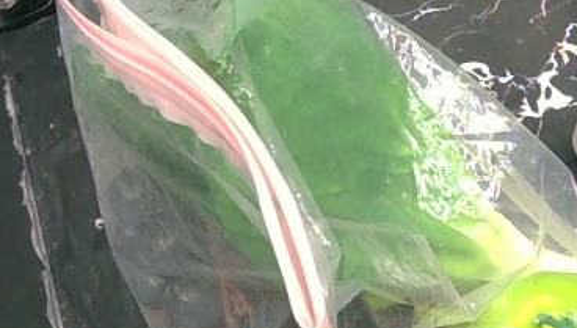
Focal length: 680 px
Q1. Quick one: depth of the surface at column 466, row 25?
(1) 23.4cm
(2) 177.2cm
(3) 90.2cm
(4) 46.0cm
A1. 4

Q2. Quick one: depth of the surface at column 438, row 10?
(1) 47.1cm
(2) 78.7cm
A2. 1

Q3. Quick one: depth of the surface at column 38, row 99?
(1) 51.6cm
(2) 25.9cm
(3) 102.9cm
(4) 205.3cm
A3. 1

